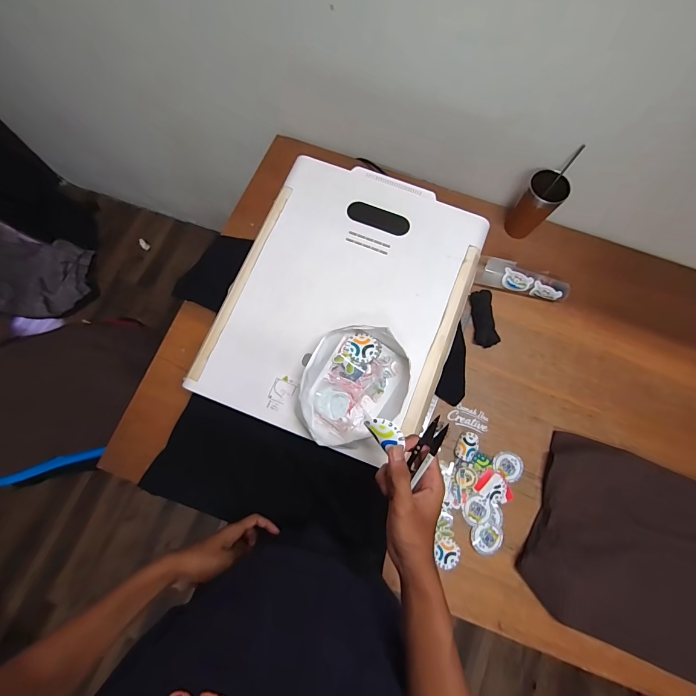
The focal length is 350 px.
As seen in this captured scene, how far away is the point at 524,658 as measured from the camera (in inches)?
51.76

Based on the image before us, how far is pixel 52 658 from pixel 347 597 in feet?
1.046

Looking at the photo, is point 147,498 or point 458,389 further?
point 147,498

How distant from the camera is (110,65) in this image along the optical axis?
1.382 meters

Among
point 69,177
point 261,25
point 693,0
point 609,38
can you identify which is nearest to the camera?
point 693,0

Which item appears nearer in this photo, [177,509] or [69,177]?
[177,509]

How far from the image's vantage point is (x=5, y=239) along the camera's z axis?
1523 mm

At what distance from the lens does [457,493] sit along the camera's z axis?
70.3 centimetres

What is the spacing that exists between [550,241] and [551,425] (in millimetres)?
454

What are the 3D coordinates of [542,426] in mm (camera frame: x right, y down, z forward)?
(416, 168, 738)

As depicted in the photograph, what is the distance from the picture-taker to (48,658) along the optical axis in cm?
37.0

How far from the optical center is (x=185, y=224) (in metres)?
1.730

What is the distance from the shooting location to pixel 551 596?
660mm

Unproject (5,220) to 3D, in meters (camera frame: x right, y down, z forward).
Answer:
(-1.471, -0.549, 1.519)

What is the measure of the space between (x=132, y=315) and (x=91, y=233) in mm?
499

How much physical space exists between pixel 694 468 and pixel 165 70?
2.168m

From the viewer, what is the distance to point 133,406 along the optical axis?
2.391 ft

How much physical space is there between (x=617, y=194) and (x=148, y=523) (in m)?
1.848

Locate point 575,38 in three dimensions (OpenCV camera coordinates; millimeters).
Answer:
(458, -622, 701)

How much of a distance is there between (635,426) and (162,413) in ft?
3.337

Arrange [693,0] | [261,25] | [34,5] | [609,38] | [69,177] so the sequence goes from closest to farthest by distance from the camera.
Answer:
[693,0]
[609,38]
[34,5]
[261,25]
[69,177]

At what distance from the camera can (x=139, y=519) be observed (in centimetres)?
139.4

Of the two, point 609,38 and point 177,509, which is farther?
point 177,509
